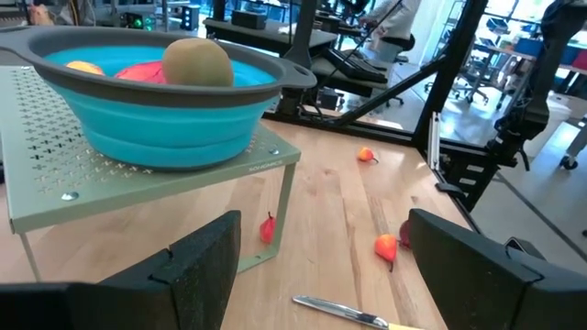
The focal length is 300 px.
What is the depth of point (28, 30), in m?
0.224
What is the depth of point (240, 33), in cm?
118.2
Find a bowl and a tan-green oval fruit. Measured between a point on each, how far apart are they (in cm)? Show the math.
Bowl: pixel (171, 127), depth ~ 19.5 cm
Tan-green oval fruit: pixel (196, 63), depth ~ 21.6 cm
Gap in the image plane ~ 5.1 cm
Depth gap = 21.6 - 19.5 = 2.1 cm
Straight-line distance = sqrt(gap in the image plane**2 + depth gap**2) = sqrt(5.1**2 + 2.1**2) = 5.5 cm
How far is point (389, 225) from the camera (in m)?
0.483
